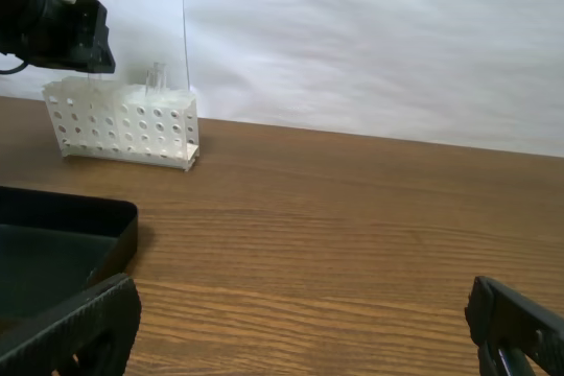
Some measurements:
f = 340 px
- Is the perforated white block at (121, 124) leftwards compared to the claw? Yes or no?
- Yes.
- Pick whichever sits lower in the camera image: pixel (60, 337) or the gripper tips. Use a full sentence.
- In the camera image, pixel (60, 337) appears lower than the gripper tips.
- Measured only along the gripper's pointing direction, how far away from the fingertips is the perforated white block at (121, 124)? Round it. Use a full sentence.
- The gripper's remaining advance to be level with the perforated white block at (121, 124) is 36 centimetres.
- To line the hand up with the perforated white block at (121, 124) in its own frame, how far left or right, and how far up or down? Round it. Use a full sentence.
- In the gripper's frame, pointing the fingers straight at the perforated white block at (121, 124) calls for a shift of 24 centimetres left and 6 centimetres down.
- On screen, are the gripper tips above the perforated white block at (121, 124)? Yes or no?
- No.
